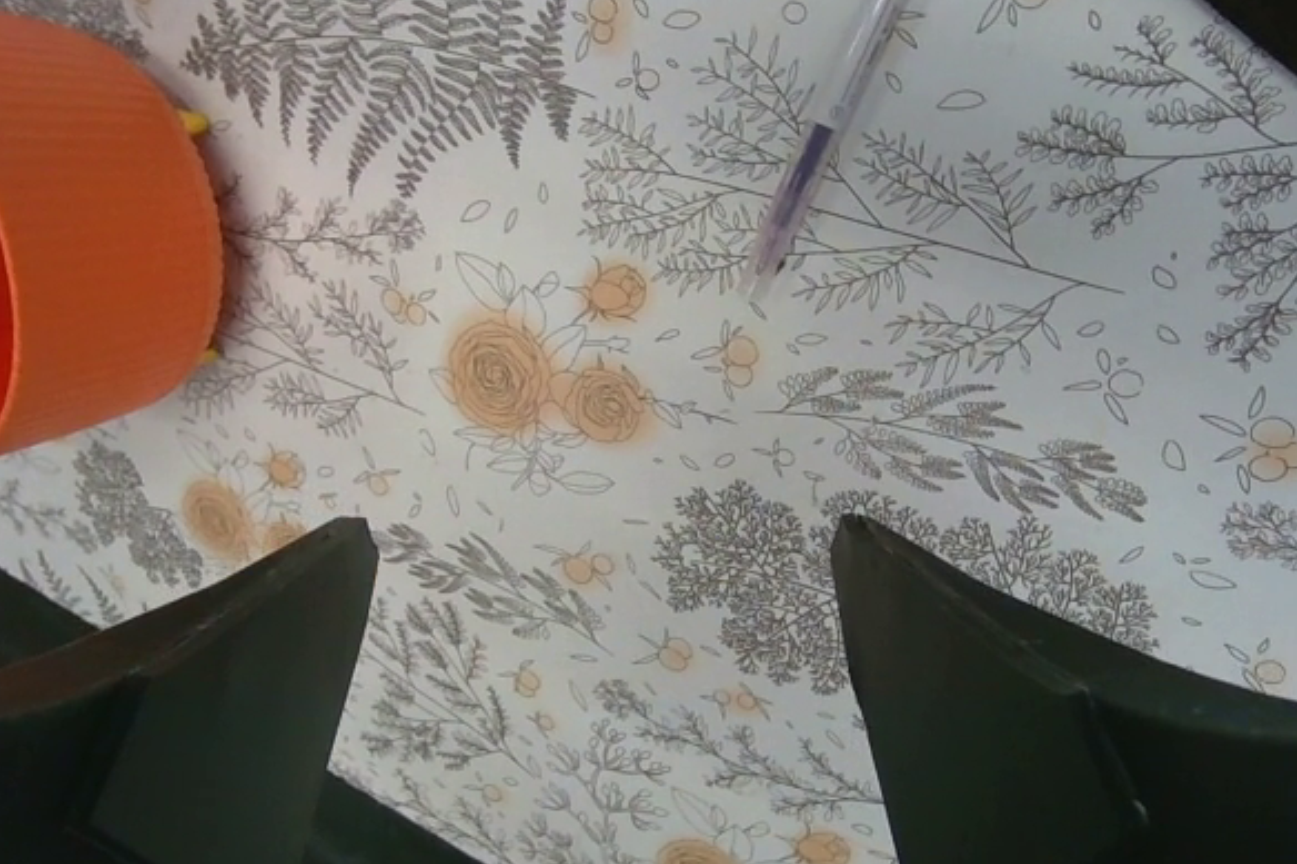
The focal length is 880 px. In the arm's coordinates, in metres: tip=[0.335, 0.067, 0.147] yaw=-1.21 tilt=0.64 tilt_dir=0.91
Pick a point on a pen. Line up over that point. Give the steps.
Pen: pixel (838, 94)
Going straight down, the gripper lands at: (769, 351)
Gap right in the picture ≈ 0.015 m
Gap up in the picture ≈ 0.074 m
Picture right, in the arm's axes = (cos(yaw), sin(yaw)) = (cos(-1.21), sin(-1.21)) = (0.353, -0.936)
Picture up, in the arm's axes = (-sin(yaw), cos(yaw)) = (0.936, 0.353)
Move = gap right × picture right + gap up × picture up = 0.015 × (0.353, -0.936) + 0.074 × (0.936, 0.353) = (0.075, 0.012) m
Target = tip + move = (0.335, 0.067) + (0.075, 0.012) = (0.410, 0.079) m
Distance to move = √(0.075² + 0.012²) = 0.076 m
Already lined up (within 0.02 m)? 0.076 ≥ 0.02, so no
